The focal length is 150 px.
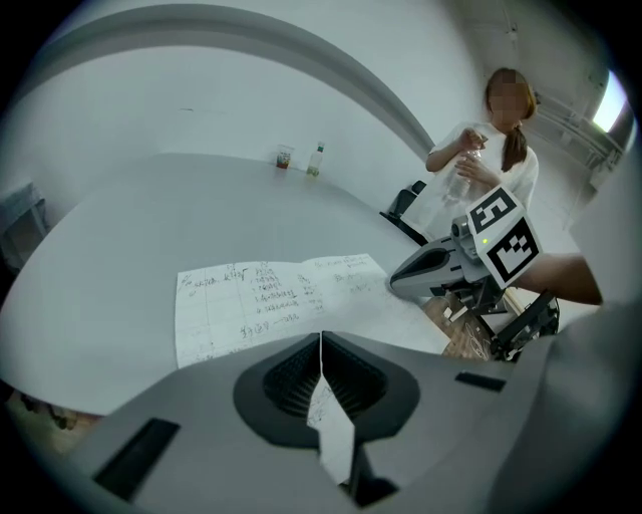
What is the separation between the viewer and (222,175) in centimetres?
39.0

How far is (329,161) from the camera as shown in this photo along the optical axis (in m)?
0.93

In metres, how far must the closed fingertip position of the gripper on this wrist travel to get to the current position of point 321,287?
0.08

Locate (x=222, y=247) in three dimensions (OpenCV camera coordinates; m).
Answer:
(-0.129, -0.014, 0.182)

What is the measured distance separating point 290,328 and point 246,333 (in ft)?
0.13

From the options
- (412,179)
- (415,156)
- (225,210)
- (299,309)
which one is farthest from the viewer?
(412,179)

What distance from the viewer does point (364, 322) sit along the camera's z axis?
0.553ft

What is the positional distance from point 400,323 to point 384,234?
312 millimetres

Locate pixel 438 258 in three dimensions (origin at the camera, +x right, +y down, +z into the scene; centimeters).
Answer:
(17.6, 0.1, 19.3)

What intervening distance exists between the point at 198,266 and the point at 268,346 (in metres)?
0.13

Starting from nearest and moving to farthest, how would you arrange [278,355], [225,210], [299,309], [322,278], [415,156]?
1. [278,355]
2. [299,309]
3. [322,278]
4. [225,210]
5. [415,156]

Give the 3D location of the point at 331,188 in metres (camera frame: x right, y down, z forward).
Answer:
(0.058, -0.345, 0.710)

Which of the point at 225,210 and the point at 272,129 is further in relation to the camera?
the point at 272,129

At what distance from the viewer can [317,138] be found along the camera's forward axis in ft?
2.58

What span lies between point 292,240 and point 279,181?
0.38 meters

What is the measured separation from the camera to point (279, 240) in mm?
236

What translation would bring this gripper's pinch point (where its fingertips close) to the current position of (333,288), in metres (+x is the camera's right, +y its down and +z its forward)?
(0.010, -0.014, 0.086)

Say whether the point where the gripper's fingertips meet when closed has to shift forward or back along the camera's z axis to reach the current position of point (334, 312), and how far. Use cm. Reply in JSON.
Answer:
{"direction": "forward", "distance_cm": 5.7}

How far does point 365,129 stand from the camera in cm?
85.5

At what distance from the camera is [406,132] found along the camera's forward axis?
0.98 meters

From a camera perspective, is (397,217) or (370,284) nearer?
(370,284)

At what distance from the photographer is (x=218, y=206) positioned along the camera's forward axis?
25.2 cm

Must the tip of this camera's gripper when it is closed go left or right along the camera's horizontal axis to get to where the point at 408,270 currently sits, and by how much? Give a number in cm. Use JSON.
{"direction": "right", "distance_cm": 13.0}

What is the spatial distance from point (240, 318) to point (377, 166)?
4.635 ft

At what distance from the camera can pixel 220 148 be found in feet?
1.96

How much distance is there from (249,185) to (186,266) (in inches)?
13.12
